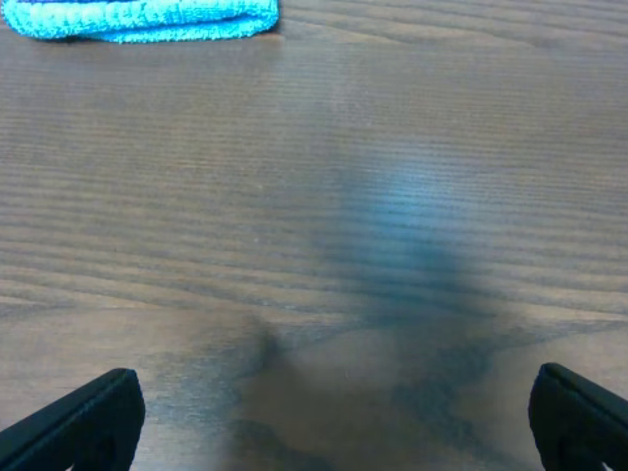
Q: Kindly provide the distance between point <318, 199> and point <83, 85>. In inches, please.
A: 6.4in.
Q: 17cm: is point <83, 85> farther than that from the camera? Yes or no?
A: Yes.
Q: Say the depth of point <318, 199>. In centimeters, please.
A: 21.2cm.
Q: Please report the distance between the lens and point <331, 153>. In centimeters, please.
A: 22.6cm.
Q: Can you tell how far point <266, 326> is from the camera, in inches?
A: 7.2in.
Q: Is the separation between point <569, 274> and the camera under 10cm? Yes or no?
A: No.
